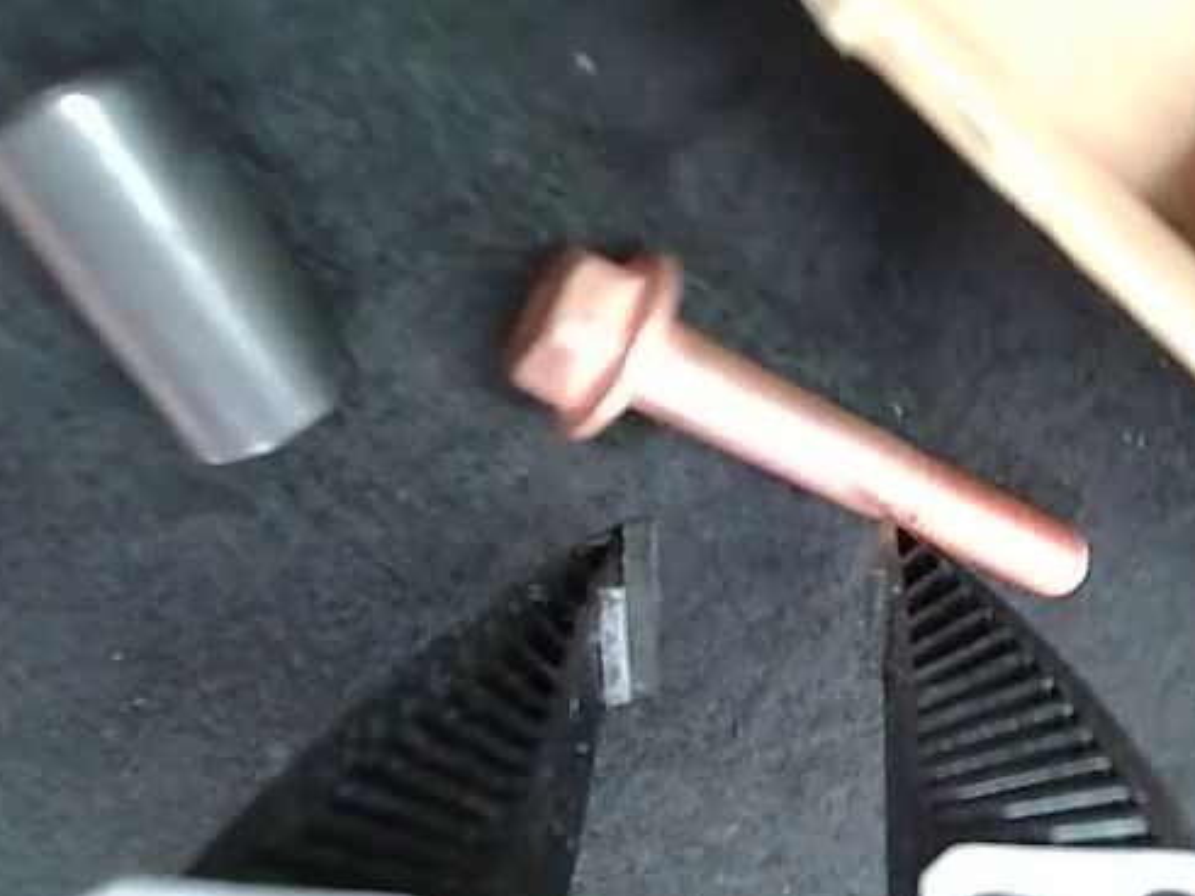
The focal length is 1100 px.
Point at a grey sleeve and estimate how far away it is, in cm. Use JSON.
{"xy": [166, 256], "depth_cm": 10.2}
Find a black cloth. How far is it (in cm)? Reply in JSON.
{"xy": [278, 648], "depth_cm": 13.9}
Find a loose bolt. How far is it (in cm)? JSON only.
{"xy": [787, 415], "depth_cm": 12.3}
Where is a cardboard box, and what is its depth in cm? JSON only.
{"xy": [1079, 113], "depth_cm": 11.7}
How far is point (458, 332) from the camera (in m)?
0.121
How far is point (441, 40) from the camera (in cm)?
10.7
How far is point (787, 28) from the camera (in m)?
0.108
